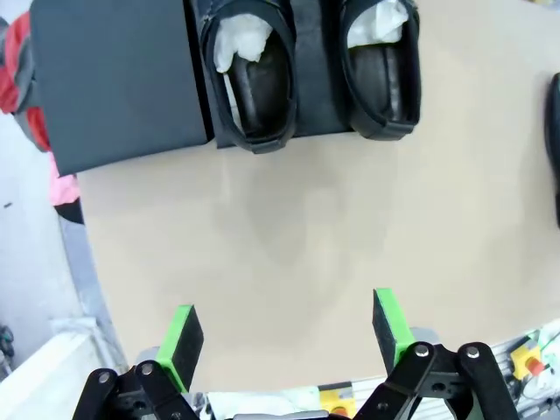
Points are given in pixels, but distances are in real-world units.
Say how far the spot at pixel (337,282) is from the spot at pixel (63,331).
~1827 millimeters

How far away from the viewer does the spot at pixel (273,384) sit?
~460 millimeters

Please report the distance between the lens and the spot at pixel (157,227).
~416 millimeters

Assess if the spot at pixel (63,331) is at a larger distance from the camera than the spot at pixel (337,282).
Yes

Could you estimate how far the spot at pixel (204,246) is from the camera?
~419 millimeters

